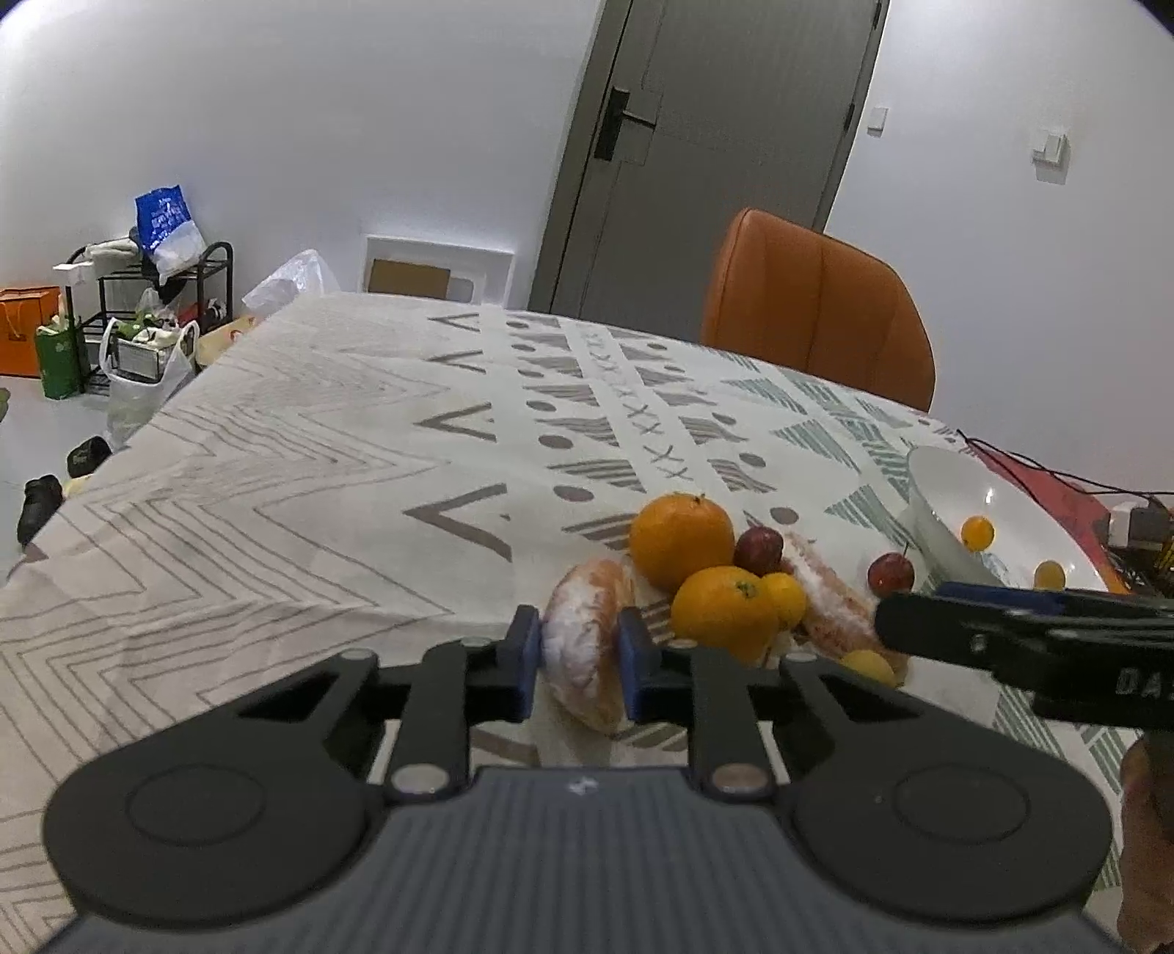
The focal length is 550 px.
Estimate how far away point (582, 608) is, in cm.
14.1
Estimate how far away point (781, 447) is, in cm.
35.3
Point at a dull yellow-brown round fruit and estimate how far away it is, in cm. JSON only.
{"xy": [976, 534], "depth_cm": 29.5}
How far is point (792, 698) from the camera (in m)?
0.09
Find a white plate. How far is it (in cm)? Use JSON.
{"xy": [952, 485], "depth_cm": 34.4}
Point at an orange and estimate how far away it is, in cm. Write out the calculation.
Location: (682, 534)
Edge pixels: (633, 562), (726, 513)
Apparent span = √((726 − 633)² + (562 − 513)²) = 105 px
Real span ≈ 4.3 cm
Distance from the camera = focal length × real span / apparent span = 550 × 4.3 / 105 = 22.5 cm
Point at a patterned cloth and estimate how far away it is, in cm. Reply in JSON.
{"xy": [385, 472], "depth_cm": 23.1}
